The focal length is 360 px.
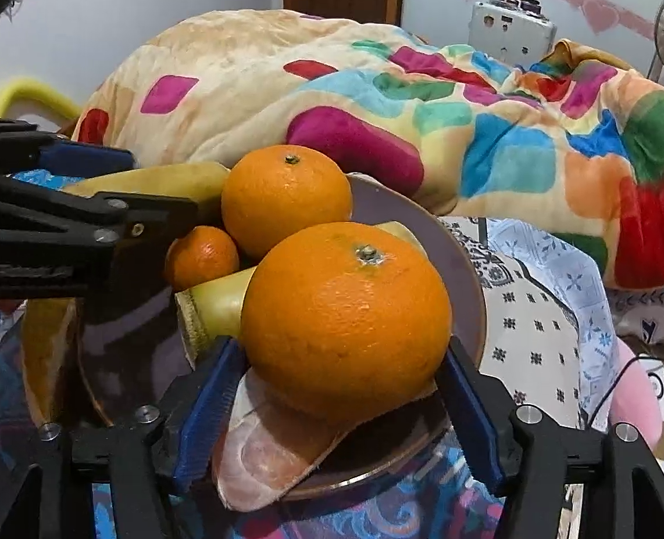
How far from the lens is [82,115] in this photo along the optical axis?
560mm

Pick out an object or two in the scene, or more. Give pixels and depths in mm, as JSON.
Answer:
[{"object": "dark round plate", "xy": [468, 277], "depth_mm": 165}, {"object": "pale pink peel", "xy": [264, 452], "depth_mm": 99}]

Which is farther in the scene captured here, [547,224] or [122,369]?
[547,224]

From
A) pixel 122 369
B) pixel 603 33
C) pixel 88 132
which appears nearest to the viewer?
pixel 122 369

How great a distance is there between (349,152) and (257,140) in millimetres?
111

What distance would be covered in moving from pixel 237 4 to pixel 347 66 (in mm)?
1933

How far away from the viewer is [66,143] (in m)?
0.138

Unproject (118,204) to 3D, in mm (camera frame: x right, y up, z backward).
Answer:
(-73, 22, -105)

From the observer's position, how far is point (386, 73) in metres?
0.518

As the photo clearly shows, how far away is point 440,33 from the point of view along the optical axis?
4.972 feet

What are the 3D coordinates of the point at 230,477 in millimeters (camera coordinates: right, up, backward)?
(-30, -62, -91)

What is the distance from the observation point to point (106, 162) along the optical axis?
163mm

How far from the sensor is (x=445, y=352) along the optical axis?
0.100 metres

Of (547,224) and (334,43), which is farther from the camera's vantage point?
(334,43)

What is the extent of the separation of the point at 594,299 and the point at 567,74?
761 mm

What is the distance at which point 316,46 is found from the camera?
2.077ft

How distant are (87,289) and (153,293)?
89mm

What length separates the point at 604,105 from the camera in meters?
0.437
